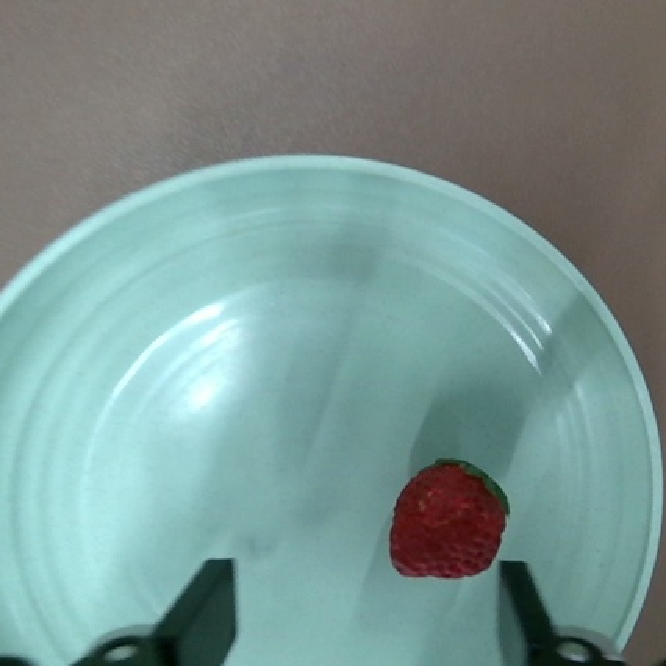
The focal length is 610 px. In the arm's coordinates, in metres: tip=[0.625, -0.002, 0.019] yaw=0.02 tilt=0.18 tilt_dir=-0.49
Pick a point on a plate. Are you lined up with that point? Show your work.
Plate: at (133, 365)
Going straight down, the gripper lands at: (361, 551)
Error right in the picture: about -0.061 m
Error up in the picture: about 0.060 m
Picture right, in the arm's axes = (cos(yaw), sin(yaw)) = (cos(0.02), sin(0.02)) = (1.000, 0.020)
Picture up, in the arm's axes = (-sin(yaw), cos(yaw)) = (-0.020, 1.000)
Move = error right * picture right + error up * picture up = -0.061 * (1.000, 0.020) + 0.060 * (-0.020, 1.000) = (-0.062, 0.059) m
Target = tip + move = (0.625, -0.002) + (-0.062, 0.059) = (0.563, 0.057) m
Length of the move = sqrt((-0.062)^2 + 0.059^2) = 0.086 m
Lined up (within 0.02 m)? 0.086 >= 0.02, so no
